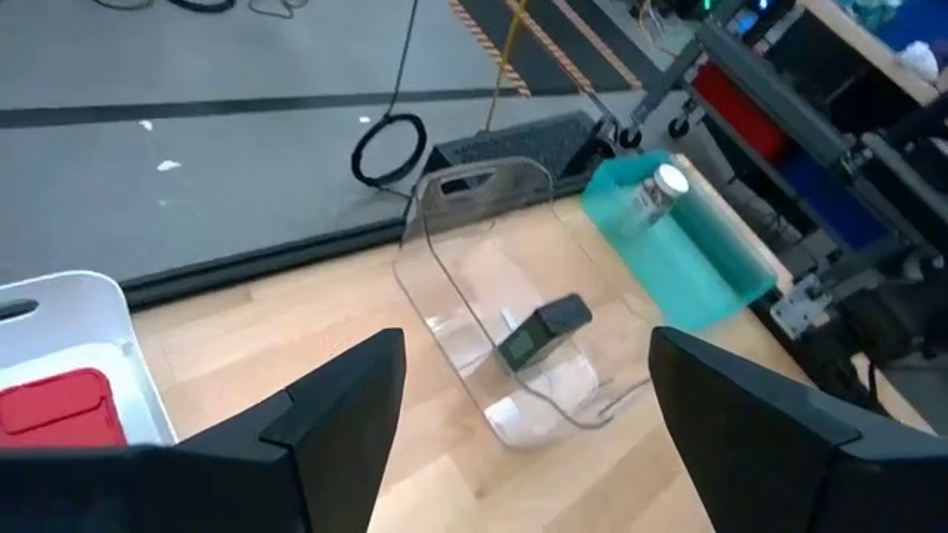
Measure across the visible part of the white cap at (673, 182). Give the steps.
Actual span ≈ 4.7 cm
Endpoints: (658, 167), (684, 193)
Apparent span = sqrt((684 - 658)^2 + (193 - 167)^2) = 37 px
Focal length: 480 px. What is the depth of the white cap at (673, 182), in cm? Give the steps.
Distance from the camera = focal length * actual span / apparent span = 480 * 4.7 / 37 = 61.0 cm
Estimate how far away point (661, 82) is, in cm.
235.0
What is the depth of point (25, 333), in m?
0.295
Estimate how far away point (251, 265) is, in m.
0.412
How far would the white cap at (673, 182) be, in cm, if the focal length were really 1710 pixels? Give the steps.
Distance from the camera = focal length * actual span / apparent span = 1710 * 4.7 / 37 = 217.2 cm
